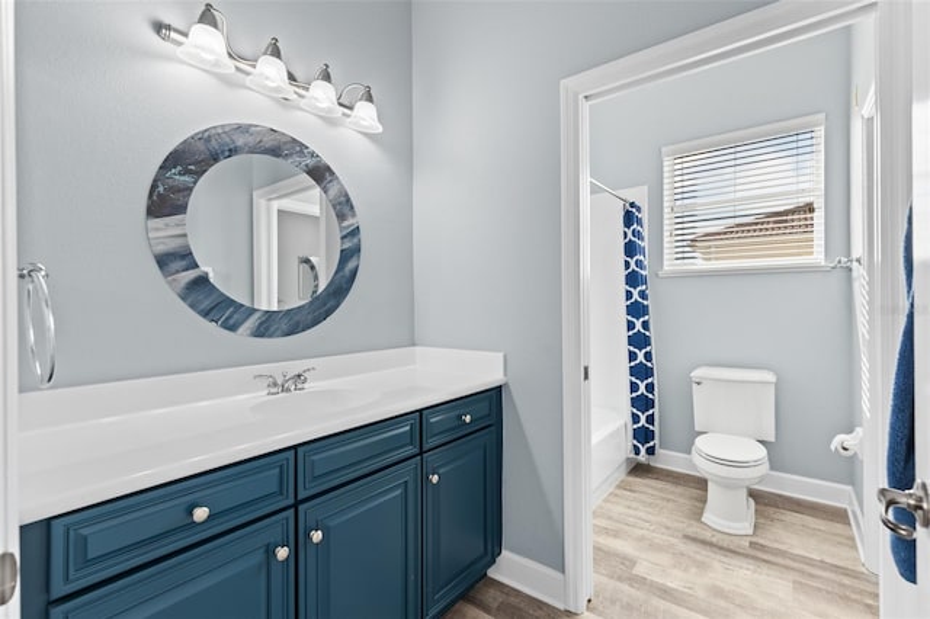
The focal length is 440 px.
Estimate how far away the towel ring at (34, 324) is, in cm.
100.5
